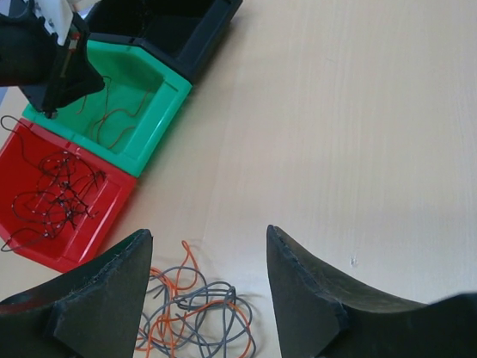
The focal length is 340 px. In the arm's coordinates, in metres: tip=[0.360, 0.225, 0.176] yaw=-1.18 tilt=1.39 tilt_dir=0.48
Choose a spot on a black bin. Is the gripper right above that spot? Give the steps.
Black bin: at (177, 21)
Spot straight below the gripper: (301, 297)
Offset right in the picture ≈ -0.117 m
Offset up in the picture ≈ 0.377 m
Picture right, in the arm's axes = (cos(yaw), sin(yaw)) = (cos(-1.18), sin(-1.18)) = (0.381, -0.925)
Picture up, in the arm's axes = (-sin(yaw), cos(yaw)) = (0.925, 0.381)
Move = offset right * picture right + offset up * picture up = -0.117 * (0.381, -0.925) + 0.377 * (0.925, 0.381) = (0.304, 0.252) m
Goal = tip + move = (0.360, 0.225) + (0.304, 0.252) = (0.664, 0.477) m
Length of the move = sqrt(0.304^2 + 0.252^2) = 0.395 m
Lined up (within 0.02 m)? 0.395 >= 0.02, so no
